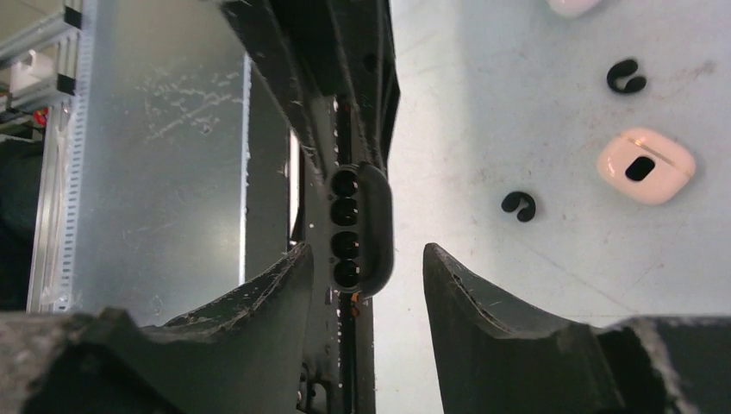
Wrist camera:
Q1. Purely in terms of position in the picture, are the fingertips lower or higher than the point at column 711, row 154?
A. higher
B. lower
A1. B. lower

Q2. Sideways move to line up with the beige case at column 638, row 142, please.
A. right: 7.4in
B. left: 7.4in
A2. A. right: 7.4in

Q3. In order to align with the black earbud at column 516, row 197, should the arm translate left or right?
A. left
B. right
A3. B. right

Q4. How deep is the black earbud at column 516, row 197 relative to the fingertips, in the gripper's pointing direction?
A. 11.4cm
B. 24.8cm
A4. A. 11.4cm

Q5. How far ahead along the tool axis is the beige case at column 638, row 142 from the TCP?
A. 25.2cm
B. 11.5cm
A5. B. 11.5cm

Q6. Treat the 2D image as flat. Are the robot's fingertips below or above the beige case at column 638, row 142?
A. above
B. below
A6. B. below

